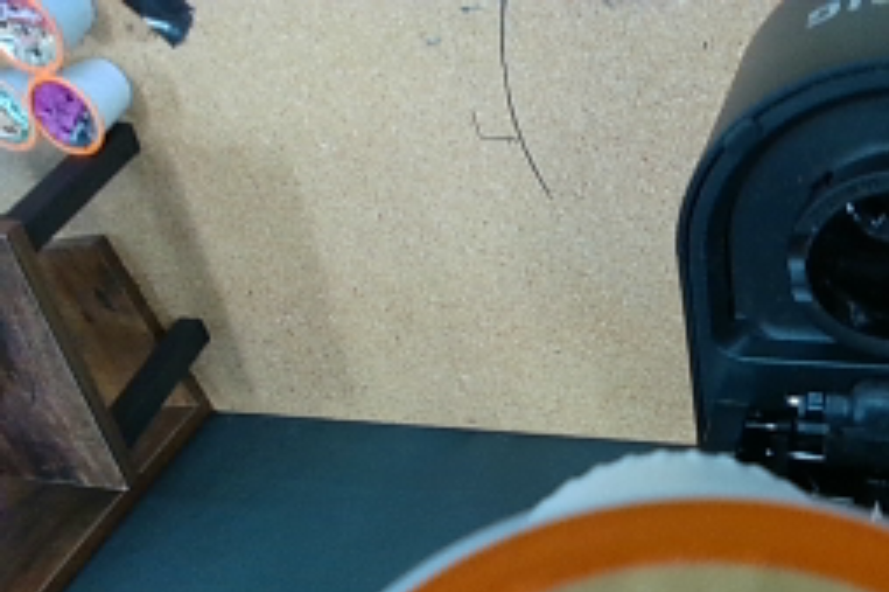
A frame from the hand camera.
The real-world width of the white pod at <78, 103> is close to 6 centimetres.
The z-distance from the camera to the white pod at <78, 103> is 64 centimetres.
